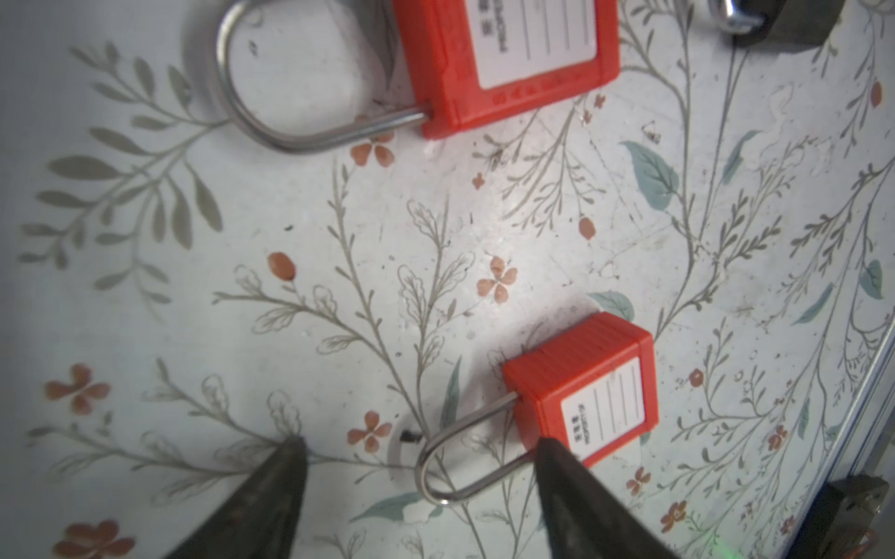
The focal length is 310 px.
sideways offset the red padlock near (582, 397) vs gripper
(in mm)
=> Looks like 53 mm right.
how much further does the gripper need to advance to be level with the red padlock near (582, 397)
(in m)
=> About 0.011 m along the axis.
